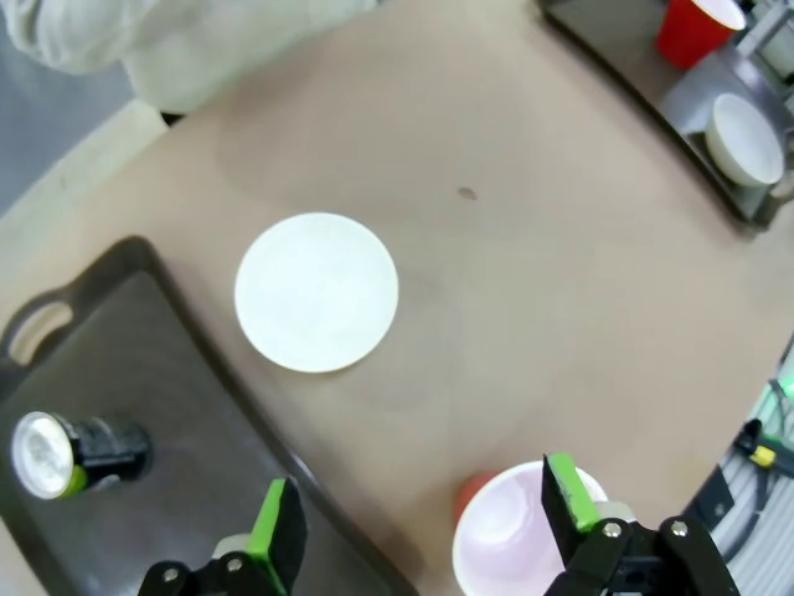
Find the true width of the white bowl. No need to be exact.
0.11 metres

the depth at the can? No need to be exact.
0.20 metres

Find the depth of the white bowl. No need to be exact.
0.30 metres

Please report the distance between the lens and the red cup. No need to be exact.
0.30 metres

